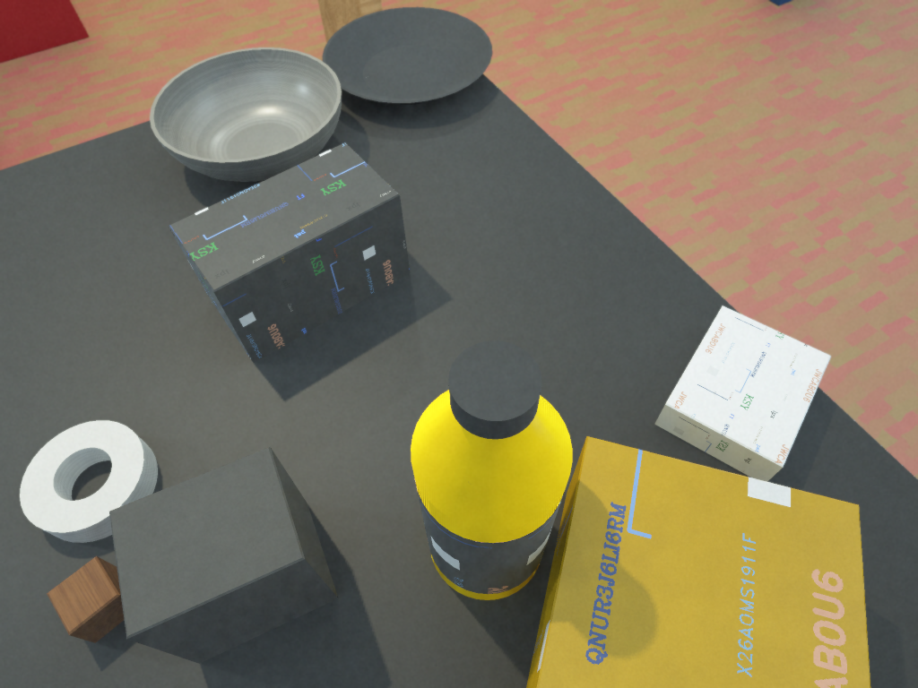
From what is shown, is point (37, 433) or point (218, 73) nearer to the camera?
point (37, 433)

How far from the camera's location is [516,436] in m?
0.206

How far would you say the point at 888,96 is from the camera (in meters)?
1.877

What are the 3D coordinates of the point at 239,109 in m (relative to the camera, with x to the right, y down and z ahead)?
(-0.197, -0.211, 0.551)

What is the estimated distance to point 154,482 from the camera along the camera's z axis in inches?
14.30

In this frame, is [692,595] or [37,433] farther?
[37,433]

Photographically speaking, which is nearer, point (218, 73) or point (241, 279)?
point (241, 279)

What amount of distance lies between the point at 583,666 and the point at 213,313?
33.2cm

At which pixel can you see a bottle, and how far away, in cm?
(490, 471), 21.1 cm

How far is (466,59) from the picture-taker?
0.589 m

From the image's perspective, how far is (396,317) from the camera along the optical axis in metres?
0.430

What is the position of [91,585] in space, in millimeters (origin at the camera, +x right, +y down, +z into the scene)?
(-184, 121, 307)

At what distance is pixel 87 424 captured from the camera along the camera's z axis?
0.367 m

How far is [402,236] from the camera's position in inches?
16.48

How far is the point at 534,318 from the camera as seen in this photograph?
42.7 centimetres

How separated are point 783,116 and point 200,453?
1.987 meters

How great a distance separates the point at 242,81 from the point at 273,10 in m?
2.009

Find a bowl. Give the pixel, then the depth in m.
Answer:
(247, 113), 0.553 m

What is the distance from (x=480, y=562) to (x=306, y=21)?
2.356 meters
